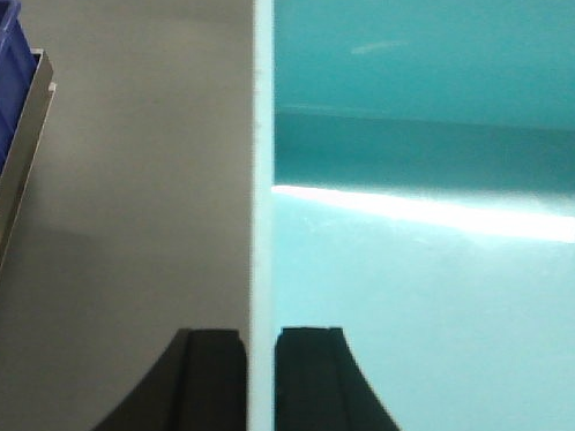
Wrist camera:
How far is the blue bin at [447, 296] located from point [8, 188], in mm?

1225 mm

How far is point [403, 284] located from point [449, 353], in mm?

29 mm

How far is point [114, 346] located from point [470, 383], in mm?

1078 mm

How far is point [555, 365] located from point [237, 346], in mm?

153 mm

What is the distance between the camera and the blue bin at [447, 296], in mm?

219 mm

